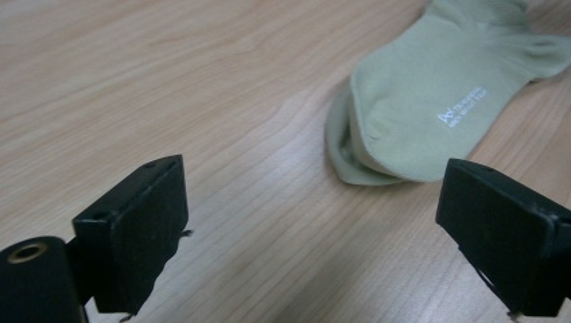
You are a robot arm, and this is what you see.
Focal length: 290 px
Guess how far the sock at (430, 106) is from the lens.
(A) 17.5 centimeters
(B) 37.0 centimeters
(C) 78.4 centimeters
(A) 17.5 centimeters
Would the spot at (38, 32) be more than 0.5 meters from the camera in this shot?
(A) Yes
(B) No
(B) No
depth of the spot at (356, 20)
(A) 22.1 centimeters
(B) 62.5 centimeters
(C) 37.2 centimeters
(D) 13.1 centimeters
(A) 22.1 centimeters
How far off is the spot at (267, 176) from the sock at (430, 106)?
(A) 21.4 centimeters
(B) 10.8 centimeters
(B) 10.8 centimeters
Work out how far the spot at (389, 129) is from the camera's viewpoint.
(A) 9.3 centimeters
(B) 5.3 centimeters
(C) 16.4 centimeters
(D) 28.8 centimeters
(C) 16.4 centimeters
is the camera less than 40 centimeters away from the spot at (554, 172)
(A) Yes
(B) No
(A) Yes
